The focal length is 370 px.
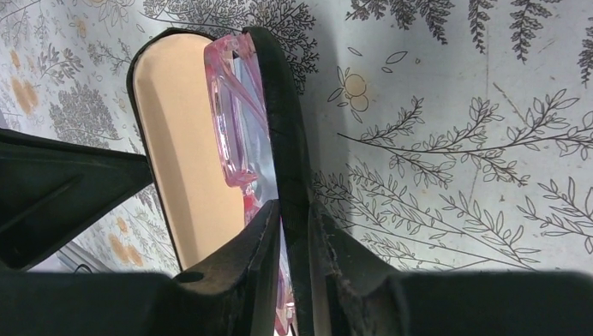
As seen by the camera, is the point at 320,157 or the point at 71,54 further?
the point at 71,54

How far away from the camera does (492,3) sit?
0.12 metres

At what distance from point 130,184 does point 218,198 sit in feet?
0.16

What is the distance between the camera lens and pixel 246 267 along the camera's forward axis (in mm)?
81

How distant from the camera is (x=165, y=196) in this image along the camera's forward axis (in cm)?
21.0

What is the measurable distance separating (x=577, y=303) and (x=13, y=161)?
0.21 m

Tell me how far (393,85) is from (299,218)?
0.210 feet

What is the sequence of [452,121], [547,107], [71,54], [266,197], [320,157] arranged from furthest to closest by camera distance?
[71,54] → [320,157] → [266,197] → [452,121] → [547,107]

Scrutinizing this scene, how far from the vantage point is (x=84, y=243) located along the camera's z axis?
0.52 metres

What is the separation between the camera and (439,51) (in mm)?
130

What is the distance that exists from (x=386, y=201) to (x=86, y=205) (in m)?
0.15

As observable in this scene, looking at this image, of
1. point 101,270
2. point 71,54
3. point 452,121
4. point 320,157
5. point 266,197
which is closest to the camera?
point 452,121

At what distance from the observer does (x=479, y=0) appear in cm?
11.7

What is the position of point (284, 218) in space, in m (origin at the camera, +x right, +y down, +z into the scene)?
(-0.004, 0.019, 0.138)

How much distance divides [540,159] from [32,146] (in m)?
0.23

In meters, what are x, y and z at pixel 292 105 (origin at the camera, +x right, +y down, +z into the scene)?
(-0.001, -0.023, 0.134)

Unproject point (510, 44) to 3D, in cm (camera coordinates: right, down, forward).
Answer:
(6.8, -4.0, 11.7)

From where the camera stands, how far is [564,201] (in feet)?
0.41

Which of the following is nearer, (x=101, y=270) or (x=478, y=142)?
(x=478, y=142)

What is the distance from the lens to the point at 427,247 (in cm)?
16.7

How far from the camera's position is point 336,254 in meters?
0.09

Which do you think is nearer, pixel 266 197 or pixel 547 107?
pixel 547 107

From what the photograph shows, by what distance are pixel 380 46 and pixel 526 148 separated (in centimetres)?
6.4
